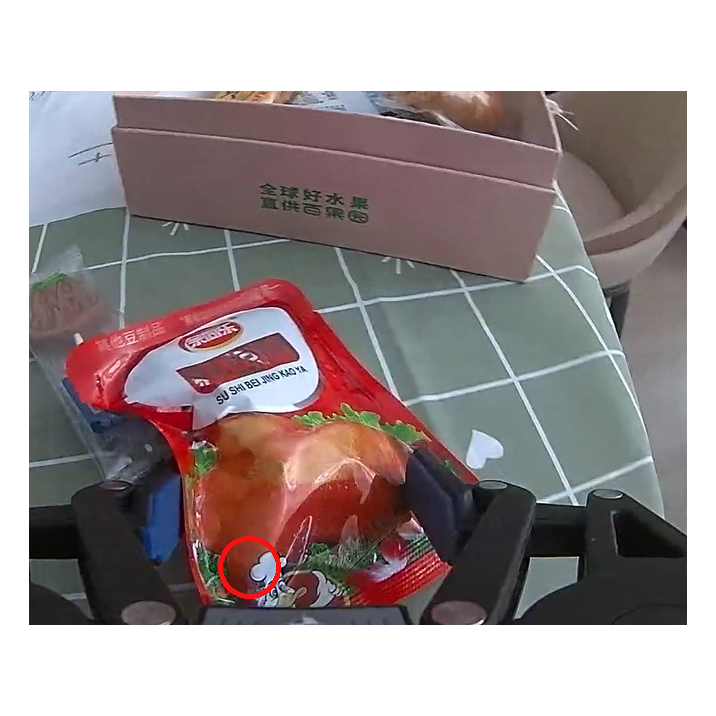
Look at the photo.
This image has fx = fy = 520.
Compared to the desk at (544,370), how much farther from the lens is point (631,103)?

approx. 24.3 inches

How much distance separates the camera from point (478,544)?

approx. 3.0 inches

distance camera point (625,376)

approx. 8.0 inches

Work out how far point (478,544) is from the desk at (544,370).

approx. 5.6 inches

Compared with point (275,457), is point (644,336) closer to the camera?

no

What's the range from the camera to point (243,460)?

approx. 4.4 inches

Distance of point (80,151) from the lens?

approx. 11.4 inches

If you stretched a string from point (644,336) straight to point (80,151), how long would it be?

approx. 56.1 inches

